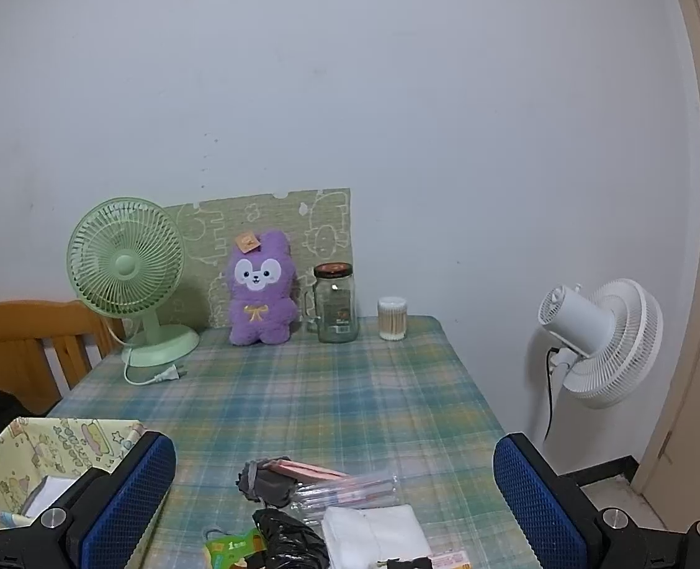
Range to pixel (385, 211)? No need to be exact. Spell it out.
seventy-seven centimetres
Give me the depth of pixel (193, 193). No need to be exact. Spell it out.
seventy-three centimetres
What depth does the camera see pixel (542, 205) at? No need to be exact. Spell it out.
seventy-eight centimetres
